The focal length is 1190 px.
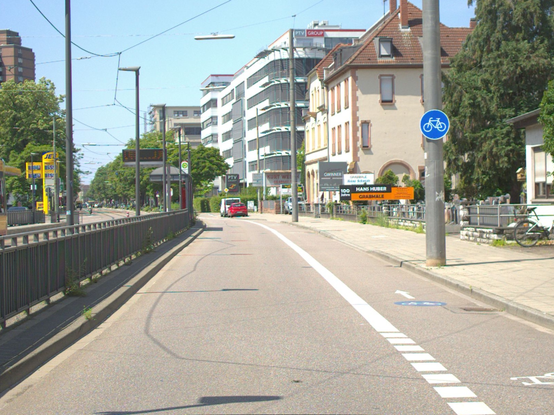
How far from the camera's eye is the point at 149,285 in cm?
2014

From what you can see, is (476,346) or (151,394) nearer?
(151,394)

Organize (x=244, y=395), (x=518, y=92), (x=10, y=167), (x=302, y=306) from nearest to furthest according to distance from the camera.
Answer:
(x=244, y=395)
(x=302, y=306)
(x=10, y=167)
(x=518, y=92)

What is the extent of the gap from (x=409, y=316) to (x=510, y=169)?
3369 centimetres

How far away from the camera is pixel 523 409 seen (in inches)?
321

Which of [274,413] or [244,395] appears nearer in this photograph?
[274,413]

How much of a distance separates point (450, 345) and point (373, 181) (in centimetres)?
6695

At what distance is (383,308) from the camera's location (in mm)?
16667

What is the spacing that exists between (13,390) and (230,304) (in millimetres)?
8078

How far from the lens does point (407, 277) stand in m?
23.1

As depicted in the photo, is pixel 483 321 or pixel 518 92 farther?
pixel 518 92

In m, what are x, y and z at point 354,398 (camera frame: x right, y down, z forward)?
(0.57, 1.40, 8.73)

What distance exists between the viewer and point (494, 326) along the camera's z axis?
14.4m

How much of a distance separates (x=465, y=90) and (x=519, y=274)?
94.6ft

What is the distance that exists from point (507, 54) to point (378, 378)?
4068 cm

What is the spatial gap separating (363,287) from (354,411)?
12395 millimetres

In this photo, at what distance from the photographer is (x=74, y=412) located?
831cm

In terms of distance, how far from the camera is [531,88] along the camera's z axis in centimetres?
4920

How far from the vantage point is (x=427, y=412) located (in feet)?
26.4

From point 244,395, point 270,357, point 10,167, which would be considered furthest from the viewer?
point 10,167

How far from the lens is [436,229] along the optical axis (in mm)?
41926

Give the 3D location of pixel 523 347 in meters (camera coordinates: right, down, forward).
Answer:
(2.44, 1.38, 11.77)

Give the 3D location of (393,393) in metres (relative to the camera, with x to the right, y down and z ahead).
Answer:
(0.86, 1.37, 8.79)
